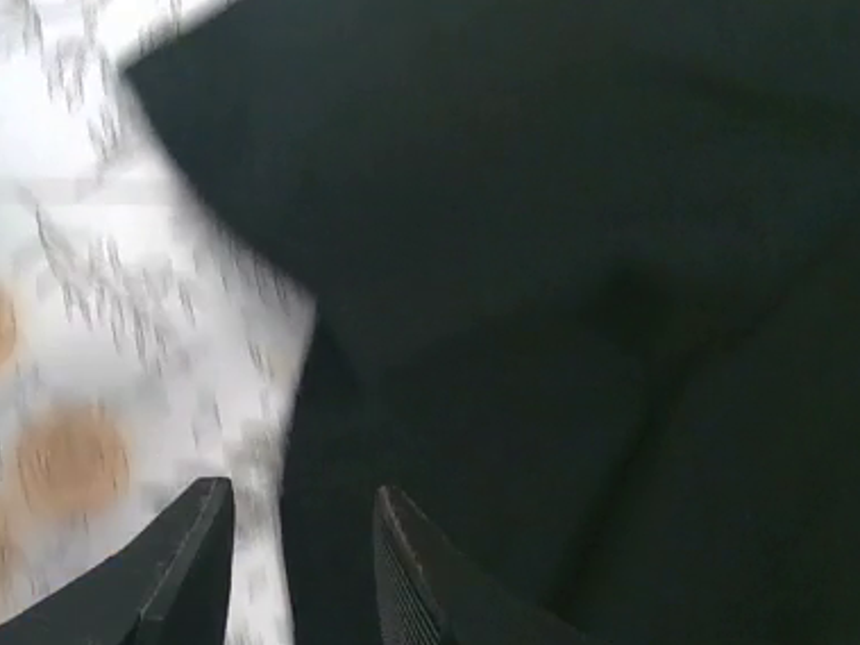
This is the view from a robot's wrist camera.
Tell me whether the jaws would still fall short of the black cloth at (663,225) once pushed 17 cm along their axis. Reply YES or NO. NO
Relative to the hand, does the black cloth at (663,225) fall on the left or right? right
